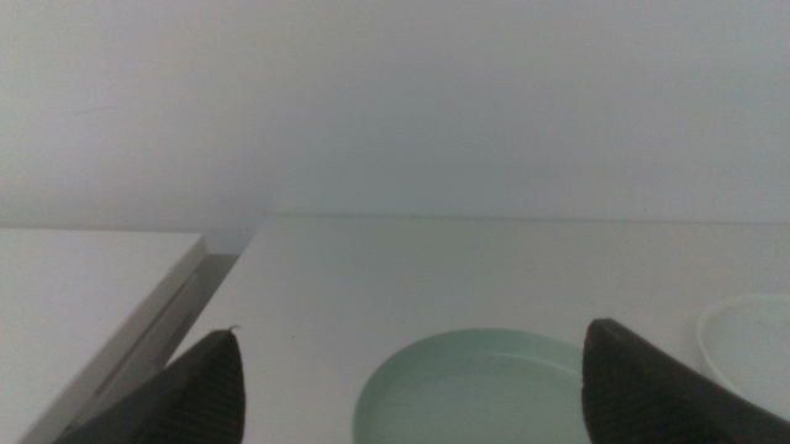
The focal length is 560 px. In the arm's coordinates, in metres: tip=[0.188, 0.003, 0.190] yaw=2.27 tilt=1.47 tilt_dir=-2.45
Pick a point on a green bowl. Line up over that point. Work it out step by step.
Green bowl: pixel (475, 389)
Where the gripper would land: below the picture
Error right in the picture ≈ 0.058 m
Error up in the picture ≈ 0.199 m
Picture right, in the arm's axes = (cos(yaw), sin(yaw)) = (cos(2.27), sin(2.27)) = (-0.644, 0.765)
Picture up, in the arm's axes = (-sin(yaw), cos(yaw)) = (-0.765, -0.644)
Move = error right × picture right + error up × picture up = 0.058 × (-0.644, 0.765) + 0.199 × (-0.765, -0.644) = (-0.190, -0.084) m
Goal = tip + move = (0.188, 0.003) + (-0.190, -0.084) = (-0.002, -0.081) m
Distance to move = √((-0.190)² + (-0.084)²) = 0.208 m
Lined up before moving (within 0.02 m)? 0.208 ≥ 0.02, so no
